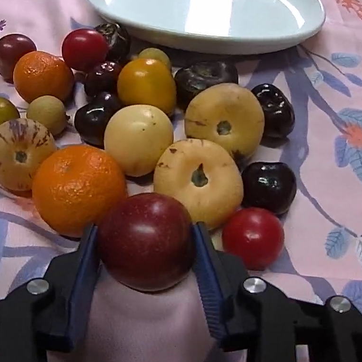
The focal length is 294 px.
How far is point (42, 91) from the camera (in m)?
0.187
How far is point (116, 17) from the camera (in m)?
0.217
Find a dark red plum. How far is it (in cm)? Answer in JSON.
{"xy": [147, 248], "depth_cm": 9.9}
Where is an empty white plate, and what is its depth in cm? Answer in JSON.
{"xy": [206, 1], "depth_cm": 29.2}
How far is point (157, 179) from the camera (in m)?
0.140
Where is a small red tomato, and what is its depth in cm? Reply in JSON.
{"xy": [252, 238], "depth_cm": 11.9}
